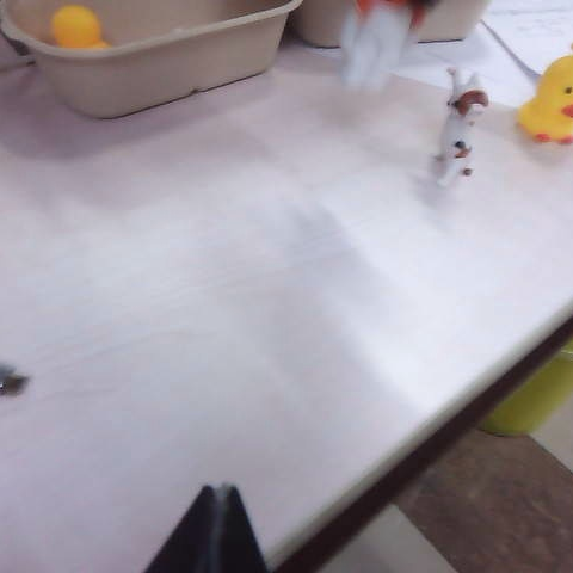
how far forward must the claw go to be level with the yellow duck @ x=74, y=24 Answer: 30 cm.
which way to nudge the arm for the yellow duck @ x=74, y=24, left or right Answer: Left.
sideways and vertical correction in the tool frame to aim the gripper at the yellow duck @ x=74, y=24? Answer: Left 11 cm / up 6 cm.
